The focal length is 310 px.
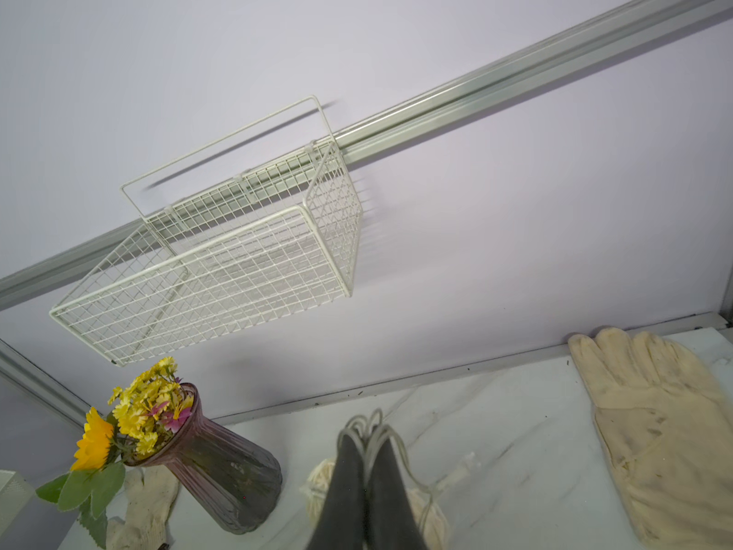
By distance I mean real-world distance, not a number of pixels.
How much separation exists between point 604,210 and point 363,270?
316 millimetres

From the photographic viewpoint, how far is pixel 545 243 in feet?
1.362

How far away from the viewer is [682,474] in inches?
13.08

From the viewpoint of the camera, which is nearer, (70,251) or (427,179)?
(427,179)

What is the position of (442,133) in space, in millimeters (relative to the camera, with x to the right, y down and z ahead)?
(85, -148, 343)

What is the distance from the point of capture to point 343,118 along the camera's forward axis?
335 mm

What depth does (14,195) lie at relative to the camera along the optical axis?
0.400m

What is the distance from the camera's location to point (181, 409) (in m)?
0.369

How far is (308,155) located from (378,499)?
319 millimetres

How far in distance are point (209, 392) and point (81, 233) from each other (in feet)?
1.171

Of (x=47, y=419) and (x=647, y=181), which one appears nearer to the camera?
(x=647, y=181)

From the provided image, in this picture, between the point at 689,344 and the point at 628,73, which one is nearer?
the point at 628,73

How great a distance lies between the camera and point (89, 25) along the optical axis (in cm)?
29.4

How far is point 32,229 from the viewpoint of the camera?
42.8 cm

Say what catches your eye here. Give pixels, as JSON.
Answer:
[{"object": "cream ball", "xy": [321, 475]}]

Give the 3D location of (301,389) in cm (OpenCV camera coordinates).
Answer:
(-12.9, 21.0, 61.3)

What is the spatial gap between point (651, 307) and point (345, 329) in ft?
1.527

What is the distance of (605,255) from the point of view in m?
0.423
